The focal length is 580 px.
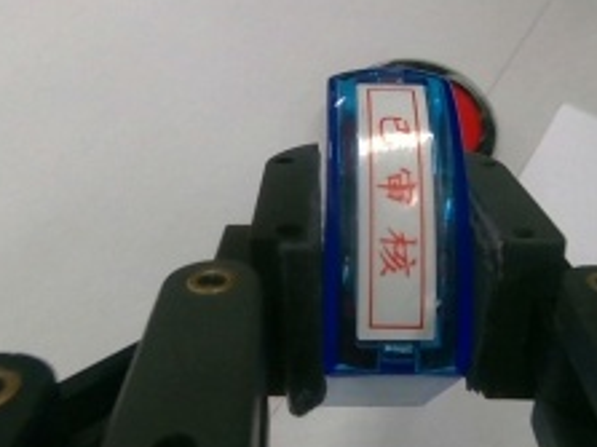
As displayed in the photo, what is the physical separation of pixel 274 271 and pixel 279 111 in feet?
0.593

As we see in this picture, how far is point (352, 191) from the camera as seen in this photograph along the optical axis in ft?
0.321

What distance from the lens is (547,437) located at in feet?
0.264

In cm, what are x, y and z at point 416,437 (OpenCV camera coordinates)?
(3.8, 7.0, 18.3)

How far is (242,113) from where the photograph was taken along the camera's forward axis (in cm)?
26.0

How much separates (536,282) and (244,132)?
18.6 cm

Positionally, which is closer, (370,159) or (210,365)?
(210,365)

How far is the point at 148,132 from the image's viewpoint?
257 millimetres

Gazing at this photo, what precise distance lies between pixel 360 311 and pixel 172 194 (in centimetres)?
16.0

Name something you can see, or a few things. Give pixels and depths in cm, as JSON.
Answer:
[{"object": "blue stamp", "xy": [394, 236], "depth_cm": 9.5}]

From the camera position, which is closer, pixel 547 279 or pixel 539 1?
pixel 547 279

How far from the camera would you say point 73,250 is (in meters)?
0.228

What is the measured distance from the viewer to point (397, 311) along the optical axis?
94 millimetres

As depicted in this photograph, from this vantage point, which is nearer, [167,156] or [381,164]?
[381,164]

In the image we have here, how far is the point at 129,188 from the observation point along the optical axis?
0.795ft

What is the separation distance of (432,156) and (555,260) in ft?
0.091

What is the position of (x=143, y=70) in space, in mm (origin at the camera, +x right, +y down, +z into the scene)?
(-71, -70, 277)

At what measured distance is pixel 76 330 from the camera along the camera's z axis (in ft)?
0.692
